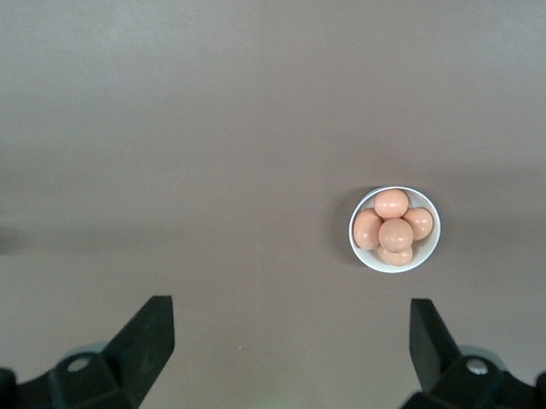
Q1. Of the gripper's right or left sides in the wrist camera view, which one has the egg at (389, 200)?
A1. right

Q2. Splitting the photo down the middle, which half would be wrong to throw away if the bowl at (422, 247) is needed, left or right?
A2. right

